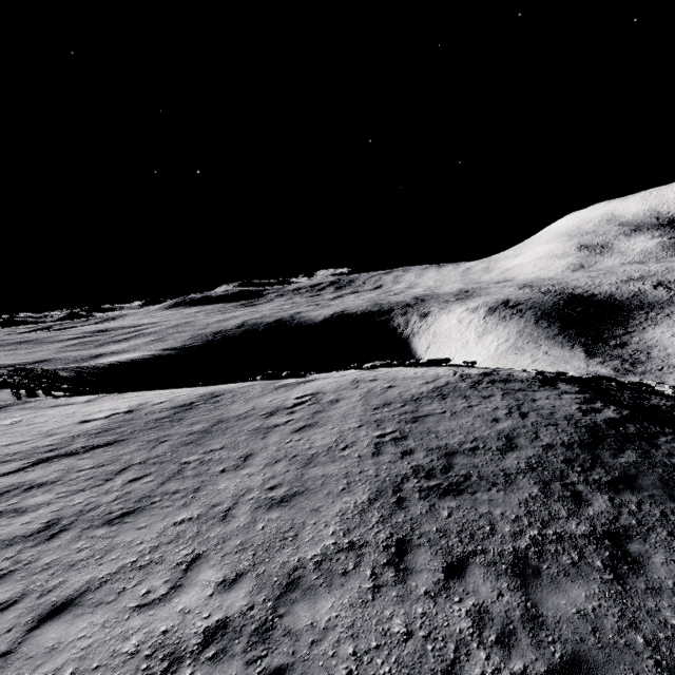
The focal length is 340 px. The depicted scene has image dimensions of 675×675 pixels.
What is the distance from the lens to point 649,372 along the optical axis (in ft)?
145

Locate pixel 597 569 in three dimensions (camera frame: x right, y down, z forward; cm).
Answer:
(458, 408, 595)

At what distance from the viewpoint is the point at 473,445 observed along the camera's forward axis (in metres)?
10.3

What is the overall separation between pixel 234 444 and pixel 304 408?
140 inches

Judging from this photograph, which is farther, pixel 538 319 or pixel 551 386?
pixel 538 319

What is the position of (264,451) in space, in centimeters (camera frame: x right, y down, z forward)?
(-239, 373, 1100)

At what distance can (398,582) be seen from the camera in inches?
230

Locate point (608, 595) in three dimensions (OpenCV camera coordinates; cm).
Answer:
(436, 415, 543)

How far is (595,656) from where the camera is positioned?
181 inches

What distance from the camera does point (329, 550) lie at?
668 centimetres

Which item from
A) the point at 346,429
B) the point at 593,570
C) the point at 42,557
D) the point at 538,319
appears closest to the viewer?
the point at 593,570

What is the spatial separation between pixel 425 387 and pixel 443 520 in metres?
9.04

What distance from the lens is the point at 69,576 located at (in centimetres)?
672

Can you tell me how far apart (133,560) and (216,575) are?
2024 millimetres

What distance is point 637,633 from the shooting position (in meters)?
4.89

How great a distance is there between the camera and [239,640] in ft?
16.8

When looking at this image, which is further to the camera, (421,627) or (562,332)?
(562,332)

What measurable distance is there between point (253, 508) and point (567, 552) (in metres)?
6.61

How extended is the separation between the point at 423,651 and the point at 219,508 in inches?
212

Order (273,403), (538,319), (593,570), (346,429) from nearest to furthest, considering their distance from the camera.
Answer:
(593,570) < (346,429) < (273,403) < (538,319)

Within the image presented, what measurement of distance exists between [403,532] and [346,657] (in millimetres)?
2609

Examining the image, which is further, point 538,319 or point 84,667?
point 538,319

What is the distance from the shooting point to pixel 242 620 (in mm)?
5414
